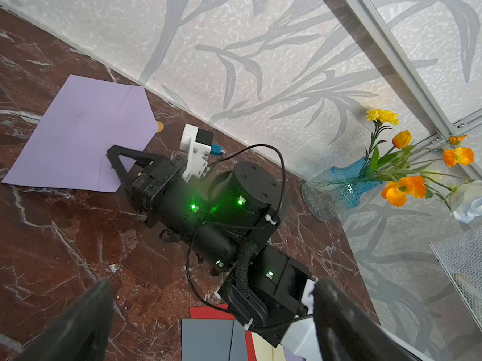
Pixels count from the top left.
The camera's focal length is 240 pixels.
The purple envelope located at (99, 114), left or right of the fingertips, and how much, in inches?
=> Looks like 6.8 inches left.
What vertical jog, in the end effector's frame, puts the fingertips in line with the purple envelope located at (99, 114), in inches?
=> Move the gripper 1.2 inches down.
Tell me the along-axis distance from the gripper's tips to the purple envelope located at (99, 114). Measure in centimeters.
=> Estimated 29.5 centimeters.
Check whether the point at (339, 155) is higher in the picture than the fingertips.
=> Yes.
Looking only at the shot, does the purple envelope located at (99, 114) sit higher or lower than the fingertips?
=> The purple envelope located at (99, 114) is higher in the shot.
